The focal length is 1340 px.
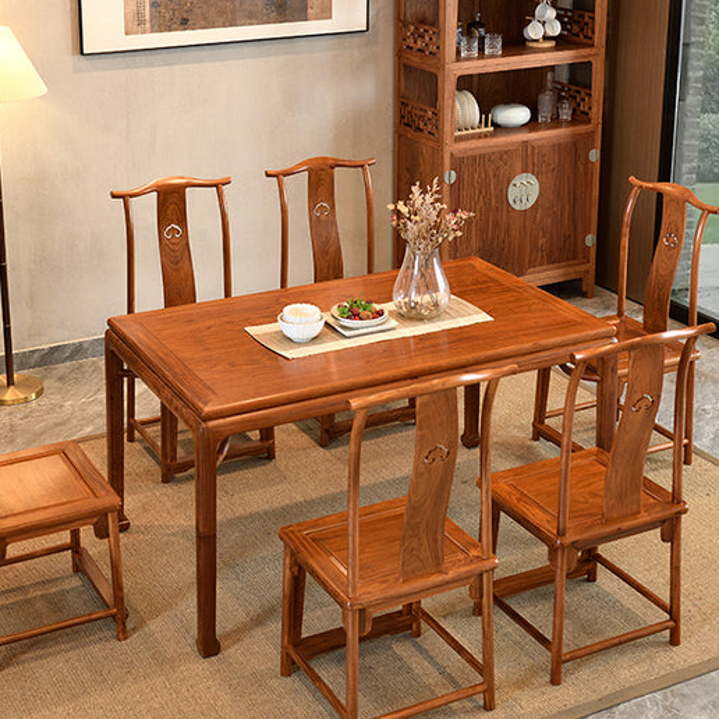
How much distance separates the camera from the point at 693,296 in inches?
184

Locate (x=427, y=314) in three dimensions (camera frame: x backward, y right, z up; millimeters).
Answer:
(-4146, 208, 139)

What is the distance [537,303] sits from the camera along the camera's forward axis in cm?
430

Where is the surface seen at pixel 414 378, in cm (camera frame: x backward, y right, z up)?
(-379, 16, -5)

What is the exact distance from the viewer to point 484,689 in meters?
3.49

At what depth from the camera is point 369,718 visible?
348cm

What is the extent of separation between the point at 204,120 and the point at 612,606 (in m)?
2.78

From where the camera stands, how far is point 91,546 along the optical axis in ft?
14.1

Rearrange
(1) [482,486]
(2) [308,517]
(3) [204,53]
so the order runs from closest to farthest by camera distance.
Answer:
(1) [482,486] < (2) [308,517] < (3) [204,53]

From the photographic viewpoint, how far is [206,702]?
3.53 metres

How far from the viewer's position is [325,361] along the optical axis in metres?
3.82

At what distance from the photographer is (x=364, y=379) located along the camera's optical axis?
369 cm

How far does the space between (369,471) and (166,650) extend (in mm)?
1248

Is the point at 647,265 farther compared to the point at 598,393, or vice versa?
the point at 647,265

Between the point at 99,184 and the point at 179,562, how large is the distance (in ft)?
6.41

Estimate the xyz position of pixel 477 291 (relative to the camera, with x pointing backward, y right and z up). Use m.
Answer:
(-4.40, 0.38, 0.22)

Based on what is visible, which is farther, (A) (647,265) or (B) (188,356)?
(A) (647,265)

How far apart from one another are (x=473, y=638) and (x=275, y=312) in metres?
1.18

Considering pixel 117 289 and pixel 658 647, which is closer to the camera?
pixel 658 647

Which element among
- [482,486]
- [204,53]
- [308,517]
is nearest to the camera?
[482,486]

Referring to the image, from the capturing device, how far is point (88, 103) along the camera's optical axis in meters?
5.39

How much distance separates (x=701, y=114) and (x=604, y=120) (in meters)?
0.67

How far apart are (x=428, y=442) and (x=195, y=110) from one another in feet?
9.41
